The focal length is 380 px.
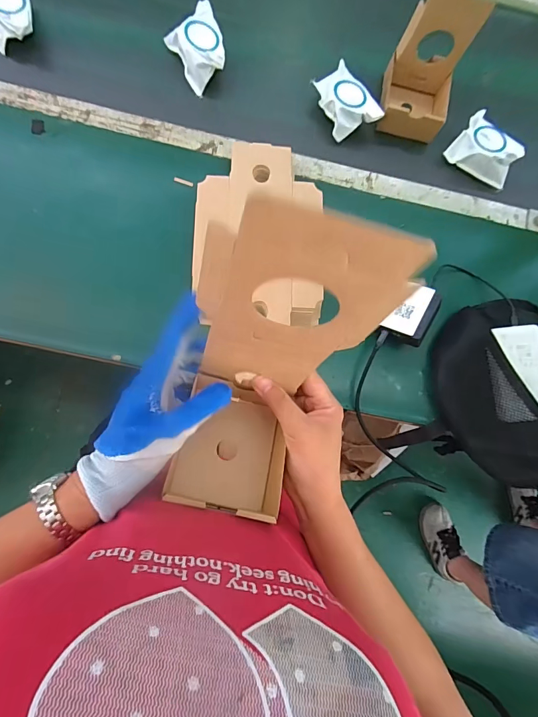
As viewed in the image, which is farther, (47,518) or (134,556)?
(47,518)

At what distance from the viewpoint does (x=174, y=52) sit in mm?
618

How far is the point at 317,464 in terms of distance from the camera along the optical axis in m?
0.33

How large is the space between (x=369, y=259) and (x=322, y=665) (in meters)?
0.21

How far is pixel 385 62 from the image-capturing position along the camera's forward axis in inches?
26.50

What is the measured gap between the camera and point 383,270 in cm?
18.8

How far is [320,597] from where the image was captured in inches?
9.66

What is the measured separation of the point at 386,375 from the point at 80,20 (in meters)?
0.77

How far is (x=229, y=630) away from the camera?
0.20 meters

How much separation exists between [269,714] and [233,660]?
2.6cm

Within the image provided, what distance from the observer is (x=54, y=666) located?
0.16 metres

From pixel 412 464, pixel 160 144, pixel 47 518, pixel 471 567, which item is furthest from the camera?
pixel 412 464

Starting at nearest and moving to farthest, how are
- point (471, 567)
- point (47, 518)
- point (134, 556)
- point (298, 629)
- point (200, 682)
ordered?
point (200, 682)
point (298, 629)
point (134, 556)
point (47, 518)
point (471, 567)

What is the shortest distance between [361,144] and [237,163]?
0.24 m

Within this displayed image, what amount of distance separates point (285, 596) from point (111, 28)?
85.2cm

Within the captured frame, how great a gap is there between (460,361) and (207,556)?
0.47 m

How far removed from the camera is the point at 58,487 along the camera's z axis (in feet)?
0.99

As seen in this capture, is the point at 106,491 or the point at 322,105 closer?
the point at 106,491

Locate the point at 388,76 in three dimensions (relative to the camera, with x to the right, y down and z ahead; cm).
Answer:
(19.5, -46.3, 61.8)

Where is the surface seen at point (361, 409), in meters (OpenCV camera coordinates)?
(0.134, 0.074, 0.548)

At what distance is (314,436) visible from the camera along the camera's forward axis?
329 millimetres

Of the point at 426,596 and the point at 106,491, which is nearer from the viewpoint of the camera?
the point at 106,491

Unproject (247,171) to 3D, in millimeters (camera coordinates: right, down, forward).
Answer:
(-34, -284, 571)
